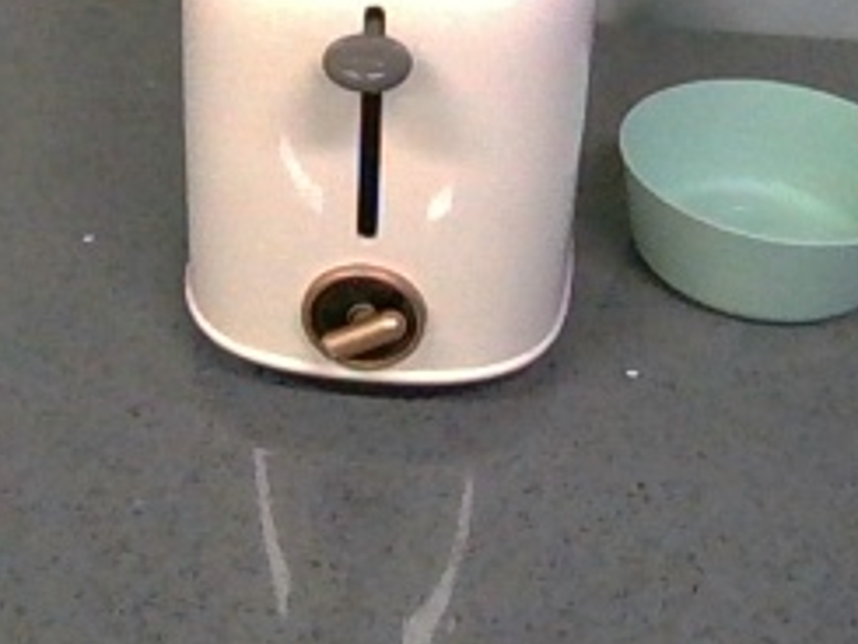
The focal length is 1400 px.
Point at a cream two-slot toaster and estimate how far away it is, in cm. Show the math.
Location: (386, 43)
Opposite edges: (187, 70), (586, 70)
Span in the image = 586 − 187 = 399 px
Actual span ≈ 12.0 cm
Distance from the camera = focal length × actual span ÷ span in the image = 1400 × 12.0 ÷ 399 = 42.1 cm
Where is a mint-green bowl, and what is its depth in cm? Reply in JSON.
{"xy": [782, 194], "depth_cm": 58.5}
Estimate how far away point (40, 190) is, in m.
0.59
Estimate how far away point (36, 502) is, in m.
0.43
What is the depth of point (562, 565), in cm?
41.7
